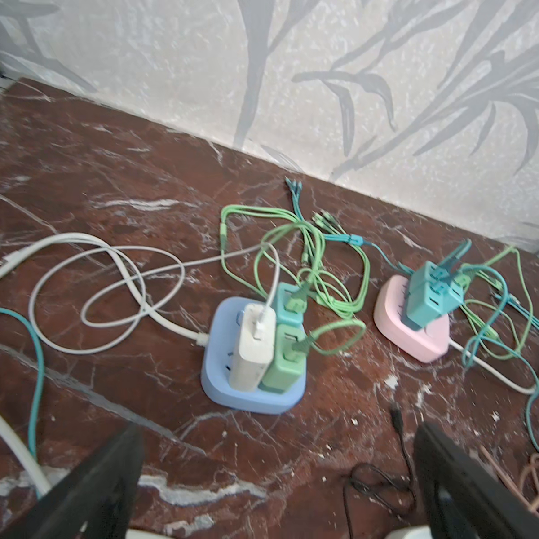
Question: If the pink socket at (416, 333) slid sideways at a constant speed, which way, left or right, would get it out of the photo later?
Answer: left

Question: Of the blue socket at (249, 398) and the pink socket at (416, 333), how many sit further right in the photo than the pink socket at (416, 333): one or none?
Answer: none

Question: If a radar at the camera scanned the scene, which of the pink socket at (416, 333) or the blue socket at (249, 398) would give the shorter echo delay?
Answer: the blue socket

